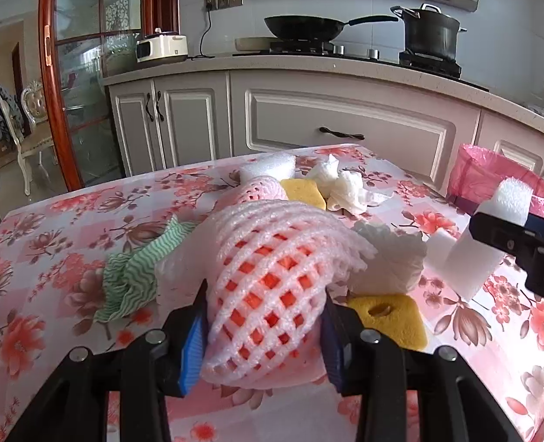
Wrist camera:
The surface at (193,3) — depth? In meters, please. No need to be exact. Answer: 1.15 m from the camera.
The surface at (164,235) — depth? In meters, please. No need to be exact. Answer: 0.24 m from the camera.
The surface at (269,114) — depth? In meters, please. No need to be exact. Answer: 0.76 m from the camera.
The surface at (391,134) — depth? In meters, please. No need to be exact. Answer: 0.63 m from the camera.
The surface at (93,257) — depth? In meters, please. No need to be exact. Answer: 0.26 m from the camera.
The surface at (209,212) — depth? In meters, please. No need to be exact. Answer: 0.34 m from the camera.
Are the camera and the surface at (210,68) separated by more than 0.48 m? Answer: Yes.
